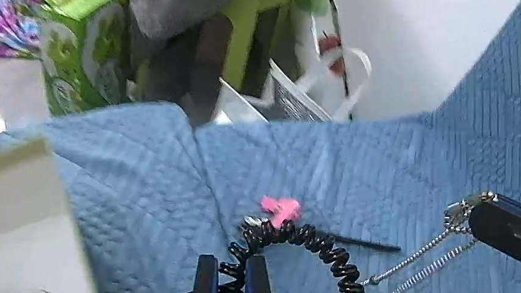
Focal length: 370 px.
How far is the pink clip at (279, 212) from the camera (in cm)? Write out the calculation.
Physical span ≈ 3.5 cm
Opposite edges: (263, 211), (300, 214)
Apparent span = sqrt((300 - 263)^2 + (214 - 211)^2) = 37 px
Distance from the camera = focal length * physical span / apparent span = 370 * 3.5 / 37 = 35.0 cm
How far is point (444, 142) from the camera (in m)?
0.479
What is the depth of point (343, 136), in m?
0.443
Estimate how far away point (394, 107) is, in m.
0.683
